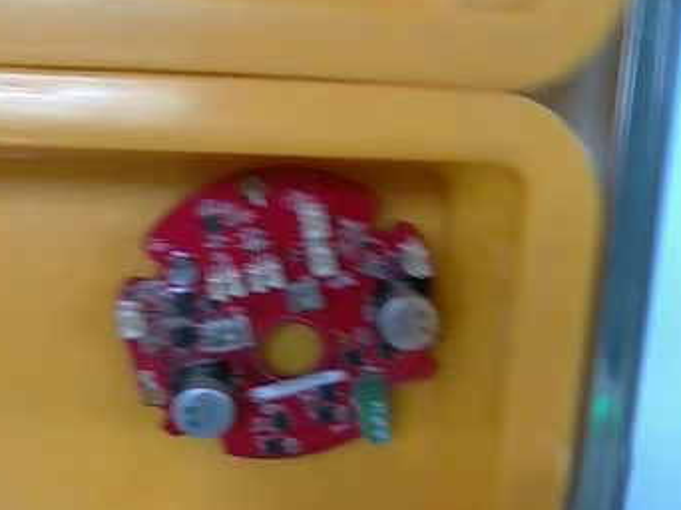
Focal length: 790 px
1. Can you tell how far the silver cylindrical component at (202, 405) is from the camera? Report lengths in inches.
Estimated at 8.6 in.
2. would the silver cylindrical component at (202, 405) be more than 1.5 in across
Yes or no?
No
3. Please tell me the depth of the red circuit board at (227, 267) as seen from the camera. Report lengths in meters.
Depth: 0.217 m.
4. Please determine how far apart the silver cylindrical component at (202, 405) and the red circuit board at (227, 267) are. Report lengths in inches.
About 1.5 in, straight-line.
